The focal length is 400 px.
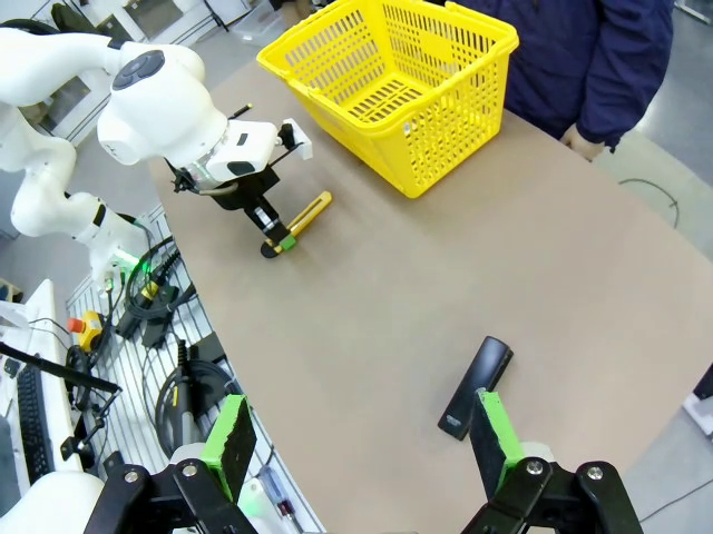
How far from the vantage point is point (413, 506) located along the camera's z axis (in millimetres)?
404

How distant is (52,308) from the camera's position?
96.8 cm

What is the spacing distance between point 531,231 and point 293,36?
1.612ft

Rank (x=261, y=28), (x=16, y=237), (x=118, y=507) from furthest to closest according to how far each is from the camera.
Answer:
(x=16, y=237) → (x=261, y=28) → (x=118, y=507)

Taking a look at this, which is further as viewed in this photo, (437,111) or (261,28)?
(261,28)

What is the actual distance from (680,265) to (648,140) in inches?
60.48

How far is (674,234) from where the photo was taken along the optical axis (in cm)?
42.4

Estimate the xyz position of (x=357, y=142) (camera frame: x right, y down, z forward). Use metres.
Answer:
(0.001, -0.188, 0.543)

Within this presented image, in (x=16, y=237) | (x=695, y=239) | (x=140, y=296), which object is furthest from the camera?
(x=16, y=237)

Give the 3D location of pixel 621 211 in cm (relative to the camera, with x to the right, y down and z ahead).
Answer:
(36.1, -9.1, 46.6)

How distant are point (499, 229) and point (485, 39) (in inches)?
10.56

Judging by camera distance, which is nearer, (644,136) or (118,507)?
(118,507)

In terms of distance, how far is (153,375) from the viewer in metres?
0.797

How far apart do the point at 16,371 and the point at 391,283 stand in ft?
3.856

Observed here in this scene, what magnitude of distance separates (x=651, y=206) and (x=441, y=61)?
4.319 feet

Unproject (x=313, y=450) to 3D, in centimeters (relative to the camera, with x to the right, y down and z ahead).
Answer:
(-5.3, 21.4, 47.2)

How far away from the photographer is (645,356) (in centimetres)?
38.4

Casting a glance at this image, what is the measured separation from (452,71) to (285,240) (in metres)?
0.379

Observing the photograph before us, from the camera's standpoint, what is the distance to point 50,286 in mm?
1030

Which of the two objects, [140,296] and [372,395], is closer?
[372,395]

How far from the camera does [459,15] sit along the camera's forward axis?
0.474 m

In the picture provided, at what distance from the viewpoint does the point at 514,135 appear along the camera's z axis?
578 millimetres

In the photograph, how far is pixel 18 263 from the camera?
308.7 centimetres
